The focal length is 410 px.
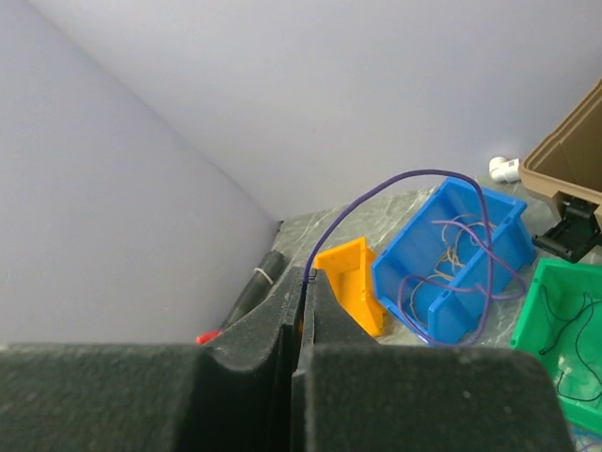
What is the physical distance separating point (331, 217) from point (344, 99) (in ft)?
1.088

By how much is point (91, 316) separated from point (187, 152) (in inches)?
16.88

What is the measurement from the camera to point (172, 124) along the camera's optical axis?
0.985 m

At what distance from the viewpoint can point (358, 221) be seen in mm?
934

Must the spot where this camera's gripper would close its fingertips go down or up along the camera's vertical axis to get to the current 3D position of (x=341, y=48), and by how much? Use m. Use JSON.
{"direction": "up", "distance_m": 0.315}

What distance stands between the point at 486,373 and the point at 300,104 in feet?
2.671

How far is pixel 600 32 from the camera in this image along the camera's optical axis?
0.525 meters

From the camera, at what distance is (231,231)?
1.069 meters

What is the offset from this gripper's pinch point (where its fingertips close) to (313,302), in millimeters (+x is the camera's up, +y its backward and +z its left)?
(-2, 45, -1)

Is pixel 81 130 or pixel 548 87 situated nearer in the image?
pixel 548 87

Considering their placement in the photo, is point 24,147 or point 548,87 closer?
point 548,87

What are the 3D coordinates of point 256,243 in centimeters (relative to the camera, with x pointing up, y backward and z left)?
(-4.7, -112.2, 12.0)

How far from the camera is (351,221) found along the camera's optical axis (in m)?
0.951

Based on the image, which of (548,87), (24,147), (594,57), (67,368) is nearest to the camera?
(67,368)

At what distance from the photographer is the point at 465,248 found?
693 mm

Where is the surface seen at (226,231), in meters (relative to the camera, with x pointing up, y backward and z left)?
(-0.013, -1.055, 0.189)

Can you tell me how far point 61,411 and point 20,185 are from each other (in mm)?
854

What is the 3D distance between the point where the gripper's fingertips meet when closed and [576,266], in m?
0.483

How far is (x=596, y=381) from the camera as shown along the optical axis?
0.470 m

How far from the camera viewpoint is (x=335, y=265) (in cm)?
82.9

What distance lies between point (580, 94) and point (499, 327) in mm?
377

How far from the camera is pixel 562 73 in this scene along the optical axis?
58.6 cm

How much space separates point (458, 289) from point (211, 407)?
1.853 ft

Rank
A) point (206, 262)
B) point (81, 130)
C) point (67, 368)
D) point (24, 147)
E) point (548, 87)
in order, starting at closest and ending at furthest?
point (67, 368)
point (548, 87)
point (24, 147)
point (81, 130)
point (206, 262)

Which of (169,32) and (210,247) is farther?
(210,247)

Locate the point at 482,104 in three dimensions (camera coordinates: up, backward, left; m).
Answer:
(0.205, -0.672, -0.307)

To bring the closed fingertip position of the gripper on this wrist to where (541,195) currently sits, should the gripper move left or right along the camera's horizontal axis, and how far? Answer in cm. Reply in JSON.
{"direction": "right", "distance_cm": 28.8}
